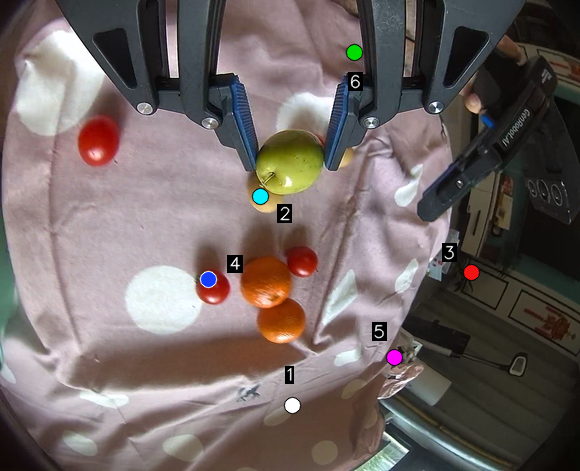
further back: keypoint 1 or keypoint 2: keypoint 1
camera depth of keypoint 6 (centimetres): 16.3
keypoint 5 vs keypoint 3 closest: keypoint 5
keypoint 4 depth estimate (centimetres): 15.6
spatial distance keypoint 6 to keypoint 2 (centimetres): 16.7
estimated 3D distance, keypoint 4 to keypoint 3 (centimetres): 240.3
